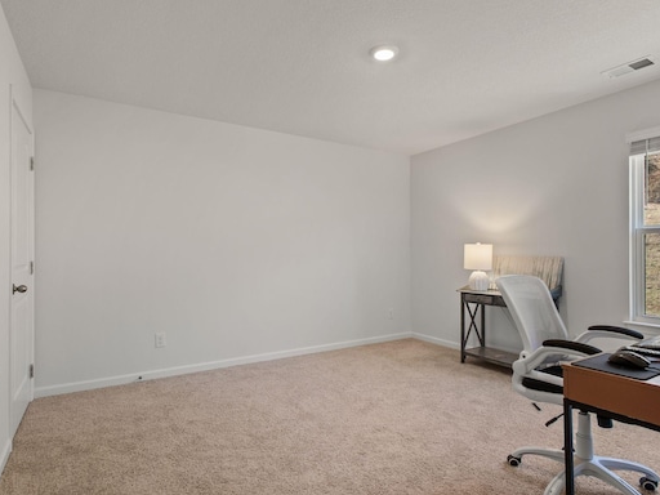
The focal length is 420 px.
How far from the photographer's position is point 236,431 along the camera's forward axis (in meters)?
2.64

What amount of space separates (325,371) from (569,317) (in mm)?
2182

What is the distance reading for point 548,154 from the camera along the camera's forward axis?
12.3ft

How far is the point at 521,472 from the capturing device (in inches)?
83.7

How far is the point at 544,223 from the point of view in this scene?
12.5 feet

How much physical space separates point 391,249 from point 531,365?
3.20 m

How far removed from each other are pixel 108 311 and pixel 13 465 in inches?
55.7

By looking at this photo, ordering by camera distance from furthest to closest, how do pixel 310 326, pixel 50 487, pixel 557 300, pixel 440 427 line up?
pixel 310 326, pixel 557 300, pixel 440 427, pixel 50 487

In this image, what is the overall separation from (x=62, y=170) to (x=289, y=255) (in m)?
2.13

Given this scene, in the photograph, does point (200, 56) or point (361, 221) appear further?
point (361, 221)

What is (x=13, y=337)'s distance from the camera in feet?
8.05

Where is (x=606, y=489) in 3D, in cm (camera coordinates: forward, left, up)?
(197, -130, -113)

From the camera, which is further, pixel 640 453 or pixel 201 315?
pixel 201 315

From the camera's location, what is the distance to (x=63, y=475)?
2125mm

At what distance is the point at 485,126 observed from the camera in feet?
13.6

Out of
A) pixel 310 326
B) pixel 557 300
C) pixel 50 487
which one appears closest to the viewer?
pixel 50 487

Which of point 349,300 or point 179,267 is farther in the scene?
point 349,300

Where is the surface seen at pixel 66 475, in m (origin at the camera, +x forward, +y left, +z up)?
(2.12, 1.33, -1.15)

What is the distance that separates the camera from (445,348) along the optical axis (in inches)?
184

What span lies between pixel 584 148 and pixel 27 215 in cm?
432

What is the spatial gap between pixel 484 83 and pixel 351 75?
993 millimetres

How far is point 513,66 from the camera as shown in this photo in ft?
9.17

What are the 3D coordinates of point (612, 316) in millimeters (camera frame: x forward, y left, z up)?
(3304, -2237, -544)
